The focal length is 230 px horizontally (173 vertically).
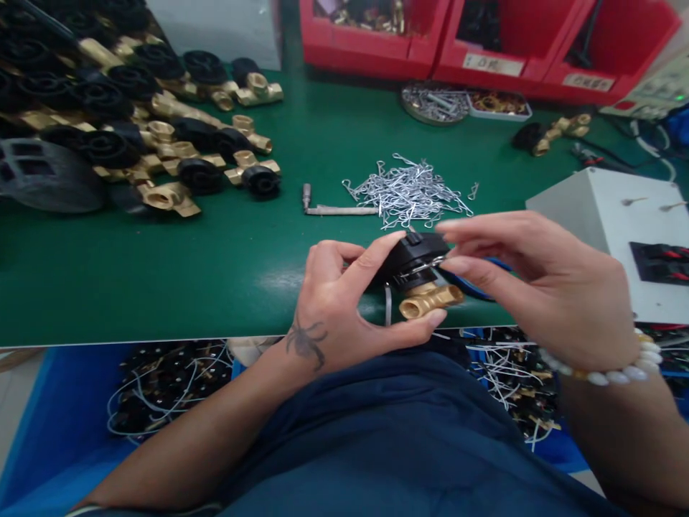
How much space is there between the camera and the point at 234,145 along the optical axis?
0.237m

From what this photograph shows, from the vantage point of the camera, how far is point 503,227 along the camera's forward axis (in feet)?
0.356

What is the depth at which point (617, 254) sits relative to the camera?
179 millimetres

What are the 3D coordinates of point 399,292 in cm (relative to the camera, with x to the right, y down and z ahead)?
(4.1, 3.3, 16.4)

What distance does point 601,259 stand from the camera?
92 millimetres

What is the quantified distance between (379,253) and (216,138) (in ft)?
0.723

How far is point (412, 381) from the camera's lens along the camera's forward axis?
0.234 m

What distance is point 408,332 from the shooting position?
0.135m

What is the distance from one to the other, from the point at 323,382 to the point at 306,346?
0.107 metres

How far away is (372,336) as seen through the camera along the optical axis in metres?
0.141

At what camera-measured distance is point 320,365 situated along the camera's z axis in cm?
14.9

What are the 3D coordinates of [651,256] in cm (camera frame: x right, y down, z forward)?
(27.5, -0.3, 17.9)

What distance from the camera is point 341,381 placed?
21.9 centimetres

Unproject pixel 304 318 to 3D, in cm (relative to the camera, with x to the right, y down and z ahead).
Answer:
(-2.6, 5.4, 15.3)

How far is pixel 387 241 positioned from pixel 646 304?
228mm
